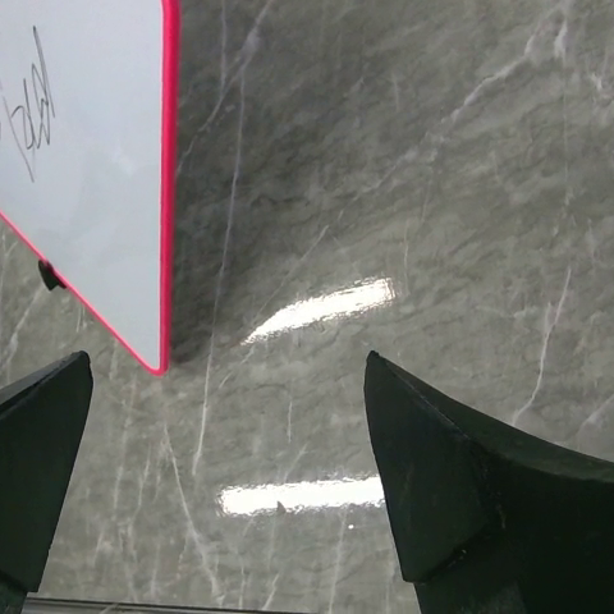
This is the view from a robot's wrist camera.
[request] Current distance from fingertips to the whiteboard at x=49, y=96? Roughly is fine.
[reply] It's 10 inches.
